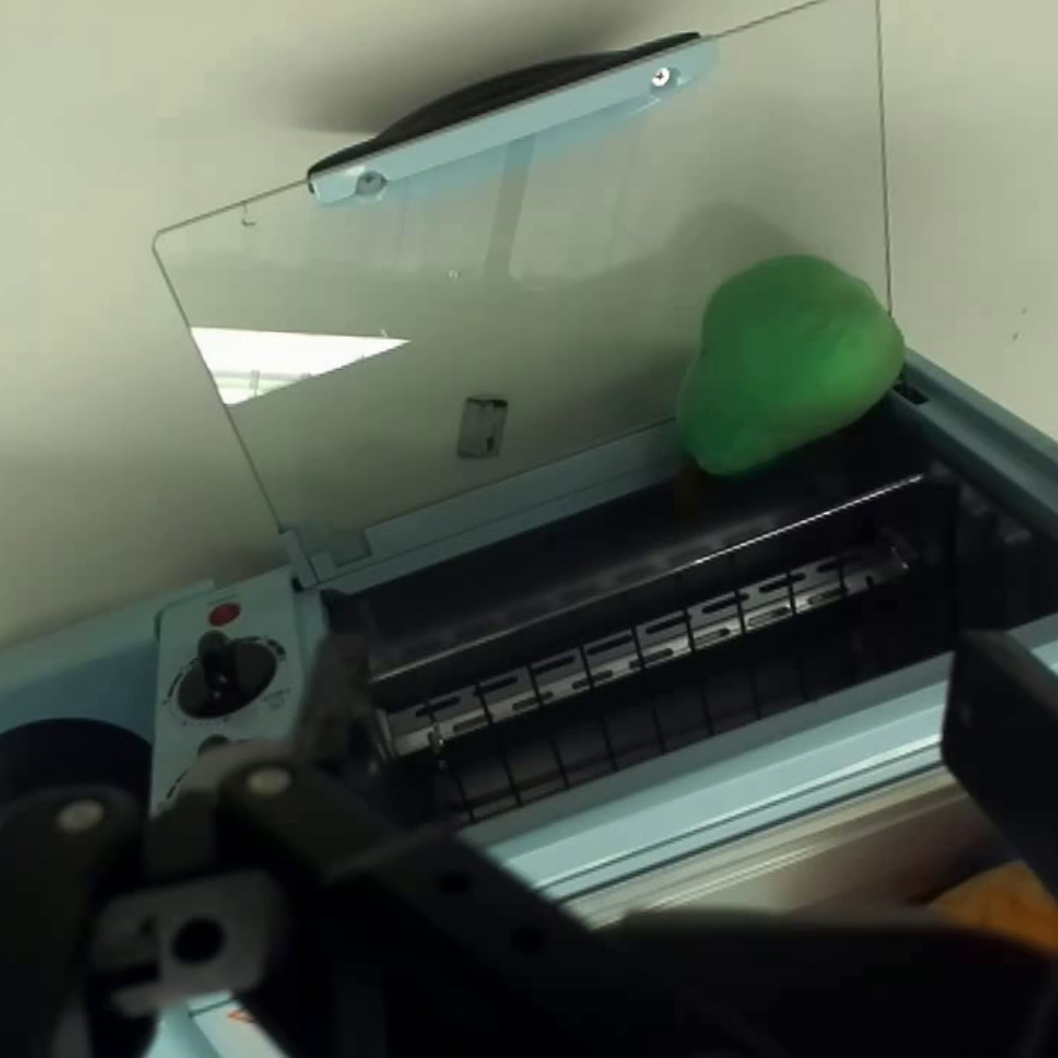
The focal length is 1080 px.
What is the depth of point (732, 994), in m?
0.09
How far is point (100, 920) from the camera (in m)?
0.10
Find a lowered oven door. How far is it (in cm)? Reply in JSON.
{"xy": [557, 316], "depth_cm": 43.6}
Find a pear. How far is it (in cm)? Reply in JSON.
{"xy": [791, 369], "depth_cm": 35.0}
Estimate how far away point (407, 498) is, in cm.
46.9
